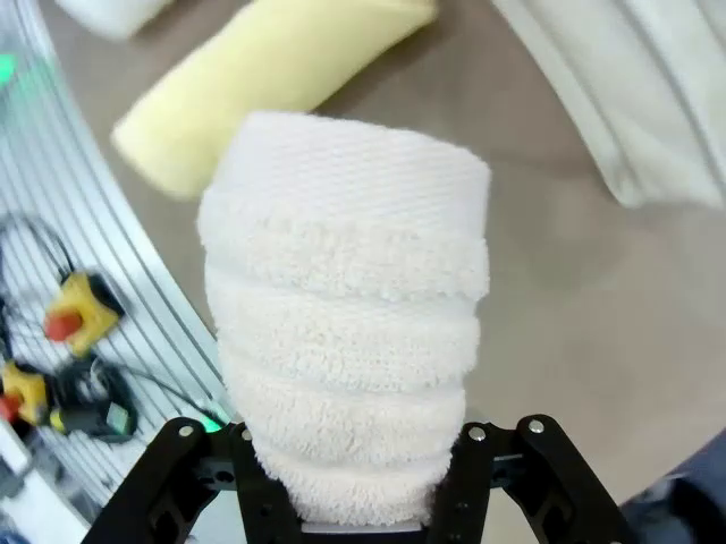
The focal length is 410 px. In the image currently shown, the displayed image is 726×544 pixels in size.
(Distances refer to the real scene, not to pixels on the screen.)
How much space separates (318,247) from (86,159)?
0.509m

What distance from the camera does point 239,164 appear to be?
8.4 centimetres

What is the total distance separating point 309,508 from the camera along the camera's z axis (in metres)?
0.091

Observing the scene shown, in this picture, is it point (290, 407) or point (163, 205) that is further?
point (163, 205)

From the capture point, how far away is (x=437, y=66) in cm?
25.4

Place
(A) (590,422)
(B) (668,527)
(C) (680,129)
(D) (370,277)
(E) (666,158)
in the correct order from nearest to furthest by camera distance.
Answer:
(D) (370,277) → (C) (680,129) → (E) (666,158) → (A) (590,422) → (B) (668,527)

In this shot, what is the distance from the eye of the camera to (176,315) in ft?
1.524

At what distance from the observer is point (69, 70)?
0.264 m

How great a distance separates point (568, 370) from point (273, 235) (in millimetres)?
298

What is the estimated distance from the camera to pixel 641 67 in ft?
0.503

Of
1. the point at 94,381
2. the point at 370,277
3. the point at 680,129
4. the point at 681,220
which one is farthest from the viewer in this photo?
the point at 94,381

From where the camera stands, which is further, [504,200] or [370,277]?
[504,200]

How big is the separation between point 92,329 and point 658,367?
1.971 feet

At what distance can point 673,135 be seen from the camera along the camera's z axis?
163mm

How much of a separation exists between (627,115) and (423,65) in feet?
0.454

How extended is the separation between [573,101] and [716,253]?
19.6 centimetres

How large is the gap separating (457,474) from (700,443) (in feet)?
1.407

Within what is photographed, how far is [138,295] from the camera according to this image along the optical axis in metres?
0.461

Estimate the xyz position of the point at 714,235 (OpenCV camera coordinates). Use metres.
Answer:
(0.304, -0.039, 0.265)

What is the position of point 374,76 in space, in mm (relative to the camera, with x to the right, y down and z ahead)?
(7, -139, 258)

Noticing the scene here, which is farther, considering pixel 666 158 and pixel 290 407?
pixel 666 158

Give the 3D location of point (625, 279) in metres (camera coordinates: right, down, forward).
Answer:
(0.206, -0.001, 0.280)

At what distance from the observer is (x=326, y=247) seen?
79 mm
